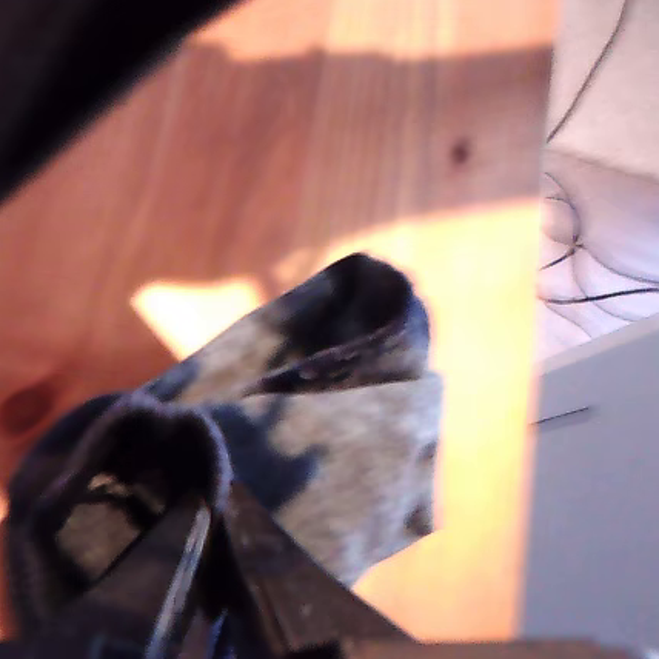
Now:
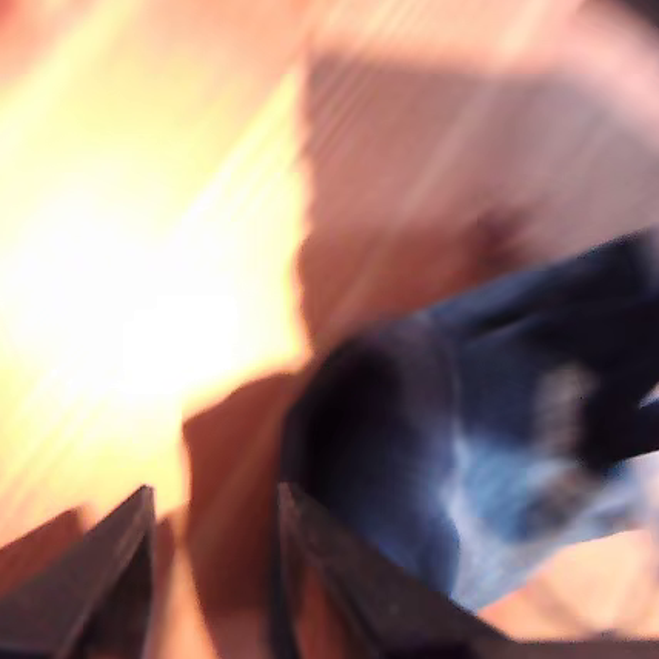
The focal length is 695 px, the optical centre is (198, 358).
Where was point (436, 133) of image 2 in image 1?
out of view
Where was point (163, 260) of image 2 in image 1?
out of view
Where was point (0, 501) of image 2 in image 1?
out of view
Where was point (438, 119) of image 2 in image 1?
out of view
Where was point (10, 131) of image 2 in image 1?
out of view
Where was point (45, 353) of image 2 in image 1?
out of view
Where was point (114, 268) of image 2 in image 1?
out of view
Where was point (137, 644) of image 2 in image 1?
on the gripper
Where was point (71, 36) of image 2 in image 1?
out of view
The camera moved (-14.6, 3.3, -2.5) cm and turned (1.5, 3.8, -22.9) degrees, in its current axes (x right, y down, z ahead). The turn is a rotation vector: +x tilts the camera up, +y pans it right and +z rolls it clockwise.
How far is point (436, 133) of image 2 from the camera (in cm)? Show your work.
Match in image 1: out of view, so can't triangulate
Depth by eye ≈ 20.5 cm
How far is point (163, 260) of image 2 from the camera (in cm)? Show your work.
Match in image 1: out of view, so can't triangulate
Depth by eye ≈ 17.1 cm
